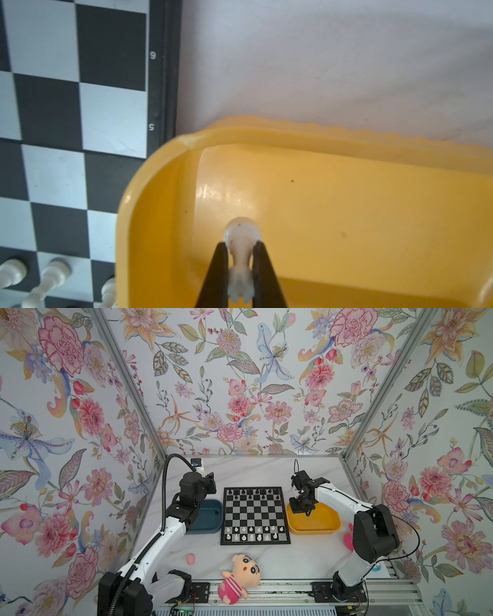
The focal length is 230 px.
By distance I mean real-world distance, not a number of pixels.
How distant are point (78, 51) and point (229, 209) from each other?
0.123 m

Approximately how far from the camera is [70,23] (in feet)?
0.331

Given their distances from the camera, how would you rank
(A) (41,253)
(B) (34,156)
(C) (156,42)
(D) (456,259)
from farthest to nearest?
(D) (456,259) → (A) (41,253) → (B) (34,156) → (C) (156,42)

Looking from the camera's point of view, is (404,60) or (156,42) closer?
(156,42)

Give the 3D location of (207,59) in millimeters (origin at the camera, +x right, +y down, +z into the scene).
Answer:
(-23, -52, 126)

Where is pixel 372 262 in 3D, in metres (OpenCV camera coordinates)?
(0.090, 0.072, 0.173)

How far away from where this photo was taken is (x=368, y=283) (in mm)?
180

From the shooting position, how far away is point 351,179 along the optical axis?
0.149 meters

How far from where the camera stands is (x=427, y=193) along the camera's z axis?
153 millimetres

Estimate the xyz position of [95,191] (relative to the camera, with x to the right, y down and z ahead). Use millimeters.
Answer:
(-91, 21, 134)

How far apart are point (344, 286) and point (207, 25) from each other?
0.195 meters

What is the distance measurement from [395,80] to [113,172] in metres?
0.171

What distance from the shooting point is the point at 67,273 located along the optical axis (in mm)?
154

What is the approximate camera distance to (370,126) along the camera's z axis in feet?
0.461

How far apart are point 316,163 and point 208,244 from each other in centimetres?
9.3

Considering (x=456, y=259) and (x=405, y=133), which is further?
(x=456, y=259)

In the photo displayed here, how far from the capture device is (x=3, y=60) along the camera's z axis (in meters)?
0.107

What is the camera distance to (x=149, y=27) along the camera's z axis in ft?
0.334

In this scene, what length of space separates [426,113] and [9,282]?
27.9 centimetres

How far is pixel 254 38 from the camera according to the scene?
12.2 centimetres

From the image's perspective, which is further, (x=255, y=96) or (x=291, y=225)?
(x=291, y=225)

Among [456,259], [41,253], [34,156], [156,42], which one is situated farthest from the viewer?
[456,259]

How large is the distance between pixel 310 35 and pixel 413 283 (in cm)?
18.1
